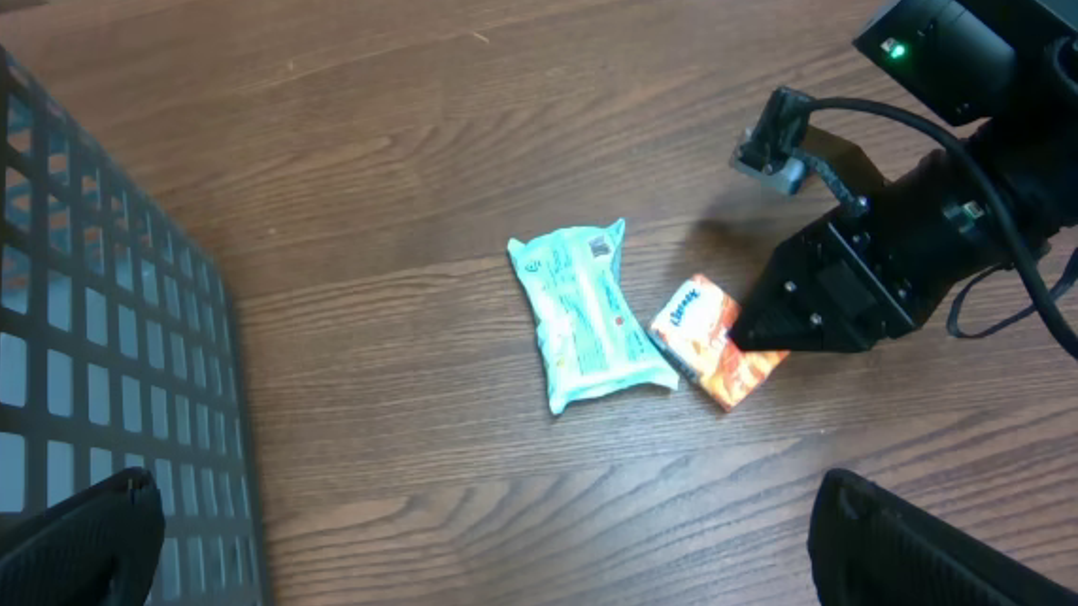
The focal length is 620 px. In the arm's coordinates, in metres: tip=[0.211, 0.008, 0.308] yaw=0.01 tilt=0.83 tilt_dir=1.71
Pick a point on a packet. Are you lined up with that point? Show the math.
Packet: at (601, 357)
Where the gripper would land if it went straight down: (543, 518)
Error right in the picture ≈ 0.041 m
Error up in the picture ≈ 0.097 m
Picture right, in the arm's axes = (cos(yaw), sin(yaw)) = (cos(0.01), sin(0.01)) = (1.000, 0.010)
Picture up, in the arm's axes = (-sin(yaw), cos(yaw)) = (-0.010, 1.000)
Move = error right × picture right + error up × picture up = 0.041 × (1.000, 0.010) + 0.097 × (-0.010, 1.000) = (0.040, 0.097) m
Target = tip + move = (0.211, 0.008) + (0.040, 0.097) = (0.251, 0.105) m
Length of the move = √(0.040² + 0.097²) = 0.105 m
Lined up (within 0.02 m)? 0.105 ≥ 0.02, so no
